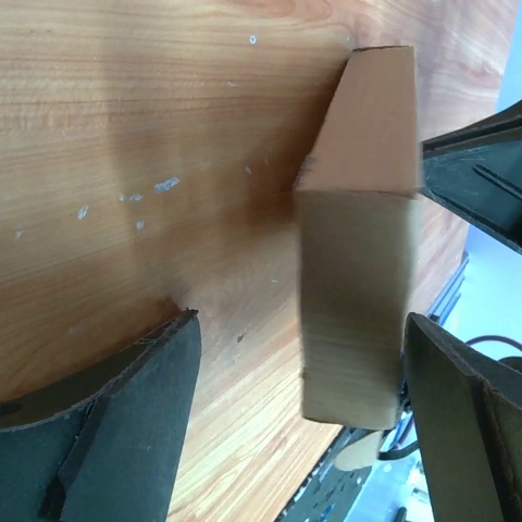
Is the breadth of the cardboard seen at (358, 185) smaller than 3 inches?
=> yes
